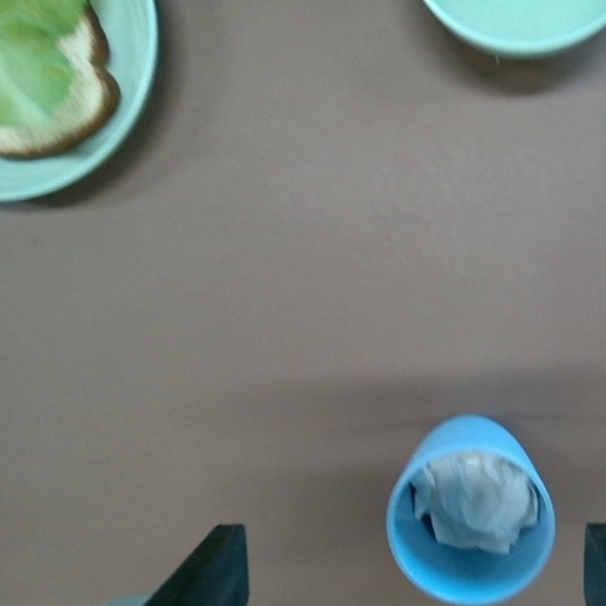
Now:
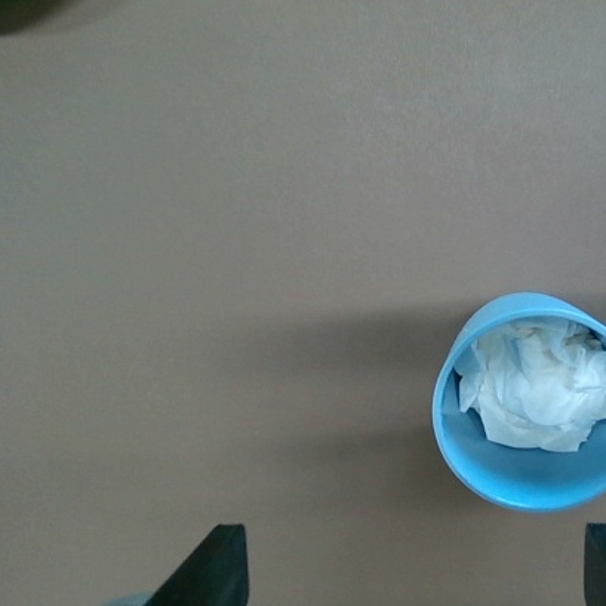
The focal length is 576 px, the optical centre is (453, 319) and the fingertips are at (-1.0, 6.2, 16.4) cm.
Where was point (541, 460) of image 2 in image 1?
[477, 563]
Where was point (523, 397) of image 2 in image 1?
[464, 509]
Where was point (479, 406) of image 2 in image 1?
[430, 513]
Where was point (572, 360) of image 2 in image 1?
[501, 478]
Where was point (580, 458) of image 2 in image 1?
[506, 562]
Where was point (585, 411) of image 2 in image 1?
[513, 519]
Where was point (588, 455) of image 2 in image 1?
[513, 560]
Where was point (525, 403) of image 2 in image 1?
[465, 513]
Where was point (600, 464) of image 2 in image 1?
[521, 567]
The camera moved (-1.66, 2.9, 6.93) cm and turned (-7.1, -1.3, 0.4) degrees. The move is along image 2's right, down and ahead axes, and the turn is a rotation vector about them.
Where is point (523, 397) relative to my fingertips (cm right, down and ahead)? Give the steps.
Same point in image 1: (464, 509)
Lens distortion: small
Corrected for the turn = (464, 509) rotated by (7.1, 1.3, -0.4) degrees = (478, 433)
Parallax in x = 478 - 523 = -45 px
Pixels from centre = 478 - 453 = 25 px
Depth = (focal length * move right - pixels from centre * move ahead) / parallax = (576 * (-1.66) - 25 * 6.93) / (-45) = (-956.16 - 173.25) / (-45) = -1129.41 / (-45) = 25.1 cm
Right of the camera = (x - centre x) * depth / focal length = (523 - 453) * 25.1 / 576 = 3.1 cm
Down from the camera = (y - centre y) * depth / focal length = (397 - 319) * 25.1 / 576 = 3.4 cm
From the fingertips = (right, down, depth) - fingertips = (3.1, 3.4, 25.1) - (-1.0, 6.2, 16.4) = (4.1, -2.8, 8.7) cm
Between the fingers? no
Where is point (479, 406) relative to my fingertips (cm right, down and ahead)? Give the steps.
Same point in image 1: (430, 513)
Lens distortion: small
Corrected for the turn = (430, 513) rotated by (7.1, 1.3, -0.4) degrees = (445, 436)
Parallax in x = 445 - 479 = -34 px
Pixels from centre = 445 - 453 = -8 px
Depth = (focal length * move right - pixels from centre * move ahead) / parallax = (576 * (-1.66) - (-8) * 6.93) / (-34) = (-956.16 - (-55.44)) / (-34) = -900.72 / (-34) = 26.5 cm
Right of the camera = (x - centre x) * depth / focal length = (479 - 453) * 26.5 / 576 = 1.2 cm
Down from the camera = (y - centre y) * depth / focal length = (406 - 319) * 26.5 / 576 = 4.0 cm
From the fingertips = (right, down, depth) - fingertips = (1.2, 4.0, 26.5) - (-1.0, 6.2, 16.4) = (2.2, -2.2, 10.1) cm
Between the fingers? no
